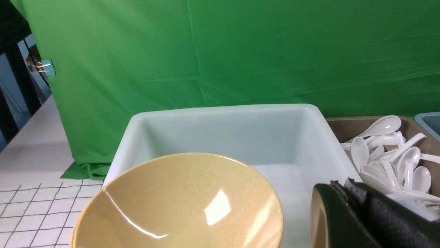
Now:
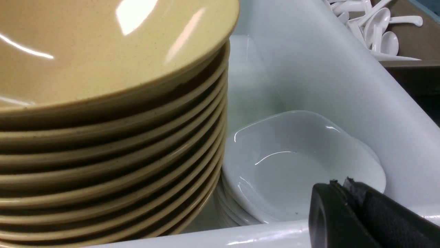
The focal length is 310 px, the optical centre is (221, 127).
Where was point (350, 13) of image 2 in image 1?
[384, 146]
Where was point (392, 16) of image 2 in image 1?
[422, 152]
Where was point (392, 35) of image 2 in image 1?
[424, 169]
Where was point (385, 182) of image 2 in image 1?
out of view
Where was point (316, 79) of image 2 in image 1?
hidden
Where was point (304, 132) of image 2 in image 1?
out of view
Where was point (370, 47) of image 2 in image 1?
[403, 182]
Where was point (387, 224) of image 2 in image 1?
on the gripper
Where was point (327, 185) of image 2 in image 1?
on the gripper
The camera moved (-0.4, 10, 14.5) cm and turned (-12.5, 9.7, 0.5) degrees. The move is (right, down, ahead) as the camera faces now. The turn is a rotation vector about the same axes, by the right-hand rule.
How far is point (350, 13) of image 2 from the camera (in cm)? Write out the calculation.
In image 1: (384, 146)
Lens distortion: small
Corrected for the turn = (384, 146) rotated by (12.5, -9.7, -0.5) degrees = (323, 78)
Parallax in y = 78 - 13 = 65 px
Pixels from centre = 78 - 127 = -49 px
Depth = (focal length * move down - pixels from centre * move ahead) / parallax = (310 * 10 - (-49) * 14.5) / 65 = (3100 - (-710.5)) / 65 = 3810.5 / 65 = 58.6 cm
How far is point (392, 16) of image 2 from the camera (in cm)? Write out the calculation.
In image 1: (422, 152)
Lens distortion: small
Corrected for the turn = (422, 152) rotated by (12.5, -9.7, -0.5) degrees = (355, 83)
Parallax in y = 83 - 16 = 67 px
Pixels from centre = 83 - 127 = -44 px
Depth = (focal length * move down - pixels from centre * move ahead) / parallax = (310 * 10 - (-44) * 14.5) / 67 = (3100 - (-638)) / 67 = 3738 / 67 = 55.8 cm
